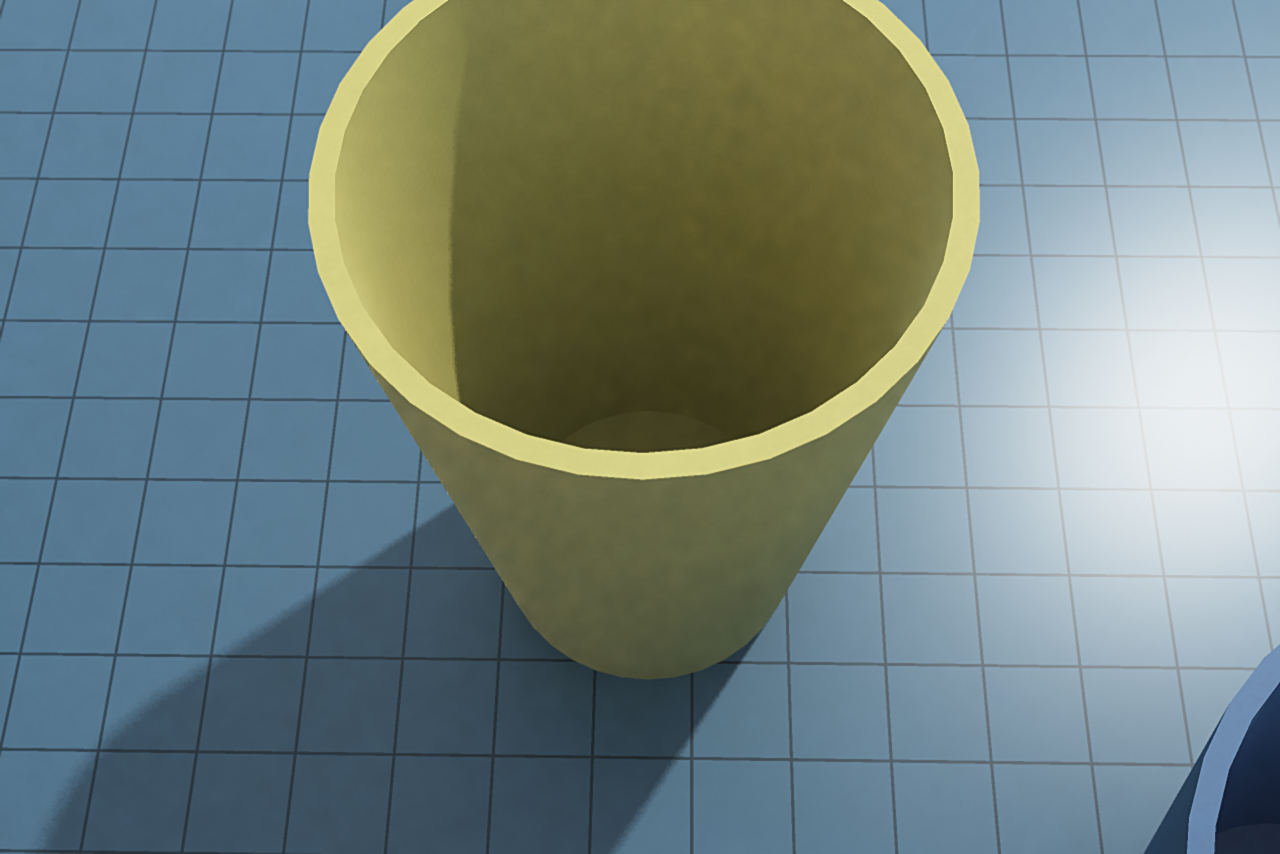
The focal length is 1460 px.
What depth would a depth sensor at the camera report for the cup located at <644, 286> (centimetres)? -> 24.5
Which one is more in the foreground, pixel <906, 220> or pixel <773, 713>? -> pixel <906, 220>
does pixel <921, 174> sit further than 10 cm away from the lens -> Yep
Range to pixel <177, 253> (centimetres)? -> 29.9
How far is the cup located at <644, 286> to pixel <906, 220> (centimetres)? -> 6.7
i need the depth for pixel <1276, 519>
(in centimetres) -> 27.1
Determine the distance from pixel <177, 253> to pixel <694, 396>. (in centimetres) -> 11.2
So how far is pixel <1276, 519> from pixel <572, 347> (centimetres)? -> 13.4
